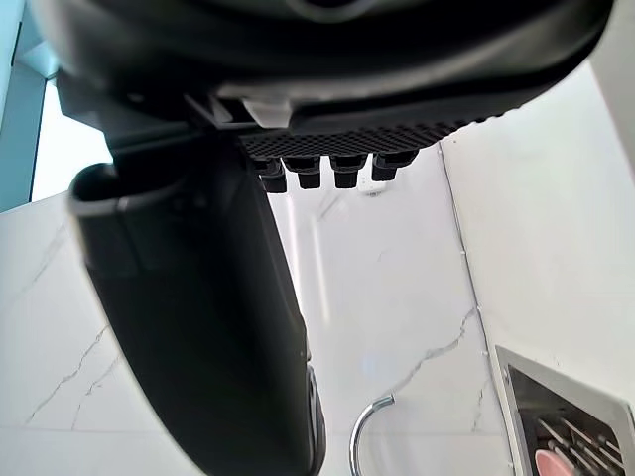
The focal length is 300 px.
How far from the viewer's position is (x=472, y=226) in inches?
23.21

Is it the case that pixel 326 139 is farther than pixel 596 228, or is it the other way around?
pixel 596 228

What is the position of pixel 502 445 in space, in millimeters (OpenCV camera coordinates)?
(354, 406, 594)

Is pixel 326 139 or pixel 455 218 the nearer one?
pixel 326 139

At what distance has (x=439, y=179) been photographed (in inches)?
28.81

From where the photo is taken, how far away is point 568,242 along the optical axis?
260mm

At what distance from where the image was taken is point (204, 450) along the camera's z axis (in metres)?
0.063

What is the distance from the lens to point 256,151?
8.0cm

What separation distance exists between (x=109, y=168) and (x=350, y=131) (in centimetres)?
4.7

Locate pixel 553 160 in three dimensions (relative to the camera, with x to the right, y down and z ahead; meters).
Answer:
(0.200, -0.071, 0.262)

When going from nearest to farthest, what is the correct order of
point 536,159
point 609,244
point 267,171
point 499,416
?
point 267,171
point 609,244
point 536,159
point 499,416

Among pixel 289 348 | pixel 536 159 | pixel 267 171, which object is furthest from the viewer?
pixel 536 159

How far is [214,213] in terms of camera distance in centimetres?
4.9

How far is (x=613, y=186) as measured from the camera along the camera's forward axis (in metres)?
0.191

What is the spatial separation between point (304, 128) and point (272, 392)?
0.182 ft

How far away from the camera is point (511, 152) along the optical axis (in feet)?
1.147

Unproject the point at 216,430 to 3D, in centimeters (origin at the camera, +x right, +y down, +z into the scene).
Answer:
(-2.2, 3.8, 6.1)

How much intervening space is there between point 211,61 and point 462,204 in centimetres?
66.7

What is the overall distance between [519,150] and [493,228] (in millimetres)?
159

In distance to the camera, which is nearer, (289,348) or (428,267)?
(289,348)

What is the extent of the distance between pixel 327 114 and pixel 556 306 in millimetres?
351

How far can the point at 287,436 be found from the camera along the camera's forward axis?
6.9 centimetres
